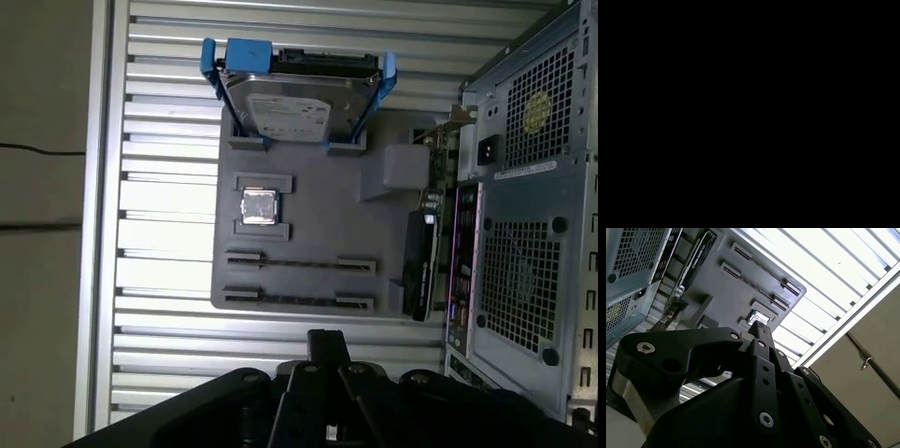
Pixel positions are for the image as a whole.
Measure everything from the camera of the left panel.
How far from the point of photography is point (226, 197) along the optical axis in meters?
0.366

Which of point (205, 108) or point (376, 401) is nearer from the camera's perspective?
point (376, 401)

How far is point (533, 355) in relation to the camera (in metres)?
0.241

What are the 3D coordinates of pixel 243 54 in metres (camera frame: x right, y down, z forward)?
(-0.033, -0.102, 0.215)

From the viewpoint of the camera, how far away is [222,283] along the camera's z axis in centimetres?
36.7

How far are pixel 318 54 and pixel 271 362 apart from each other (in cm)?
29.1

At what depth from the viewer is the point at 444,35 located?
37.6 cm

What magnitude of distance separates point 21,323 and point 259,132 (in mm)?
1257

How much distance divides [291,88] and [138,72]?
0.722 feet

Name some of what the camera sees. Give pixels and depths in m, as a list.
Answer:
- grey holder (308, 233): 0.368 m

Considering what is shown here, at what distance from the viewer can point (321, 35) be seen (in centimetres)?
37.5

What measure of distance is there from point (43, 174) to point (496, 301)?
4.314 feet

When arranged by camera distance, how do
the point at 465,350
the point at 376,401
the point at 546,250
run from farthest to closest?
the point at 465,350 → the point at 546,250 → the point at 376,401

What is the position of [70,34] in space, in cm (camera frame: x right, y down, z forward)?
(-71.9, -60.9, 114.7)

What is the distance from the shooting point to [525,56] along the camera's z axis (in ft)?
0.931

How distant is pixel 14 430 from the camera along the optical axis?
3.929 ft

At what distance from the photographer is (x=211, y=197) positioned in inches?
14.66

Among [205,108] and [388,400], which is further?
[205,108]
